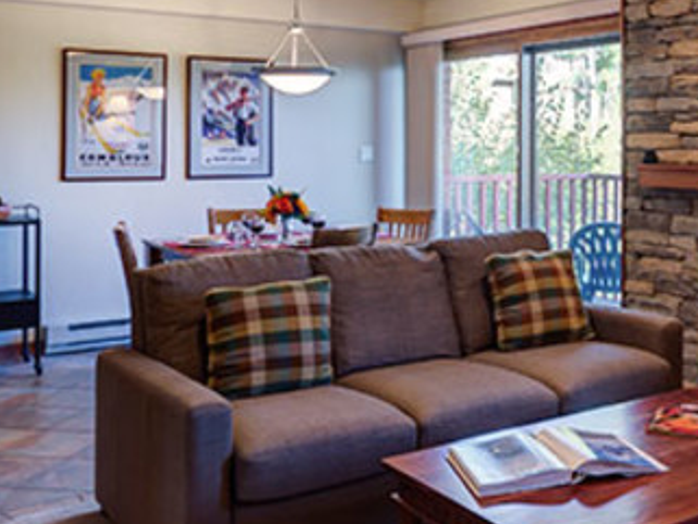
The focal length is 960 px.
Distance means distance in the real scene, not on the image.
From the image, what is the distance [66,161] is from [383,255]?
350cm

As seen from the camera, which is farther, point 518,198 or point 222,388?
point 518,198

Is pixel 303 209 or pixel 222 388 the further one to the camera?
pixel 303 209

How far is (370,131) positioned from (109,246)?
2180mm

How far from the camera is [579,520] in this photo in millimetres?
2035

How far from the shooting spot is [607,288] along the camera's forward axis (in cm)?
641

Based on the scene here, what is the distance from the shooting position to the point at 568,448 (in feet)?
8.08

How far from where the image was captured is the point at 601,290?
6.44 m

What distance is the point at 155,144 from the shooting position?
7.00m

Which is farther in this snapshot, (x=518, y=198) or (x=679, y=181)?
(x=518, y=198)

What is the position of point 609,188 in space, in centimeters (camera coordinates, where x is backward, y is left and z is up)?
(-634, -176, 50)

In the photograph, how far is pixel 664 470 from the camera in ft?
7.60

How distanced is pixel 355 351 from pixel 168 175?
376 cm

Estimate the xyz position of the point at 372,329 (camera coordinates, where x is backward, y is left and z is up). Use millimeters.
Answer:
(-3705, -100, -259)

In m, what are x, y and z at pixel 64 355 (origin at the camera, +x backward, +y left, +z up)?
(-6.69, 1.82, -0.62)

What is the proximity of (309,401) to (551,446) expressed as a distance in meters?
0.94

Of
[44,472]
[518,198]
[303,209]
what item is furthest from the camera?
[518,198]

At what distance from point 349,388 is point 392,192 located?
4.59 metres

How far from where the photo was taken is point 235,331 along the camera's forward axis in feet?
10.9

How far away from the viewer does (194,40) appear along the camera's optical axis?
7112 millimetres

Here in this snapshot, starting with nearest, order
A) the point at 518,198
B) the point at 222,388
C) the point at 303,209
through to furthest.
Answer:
the point at 222,388 < the point at 303,209 < the point at 518,198

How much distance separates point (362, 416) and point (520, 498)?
90 cm

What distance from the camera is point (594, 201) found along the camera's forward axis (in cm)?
643
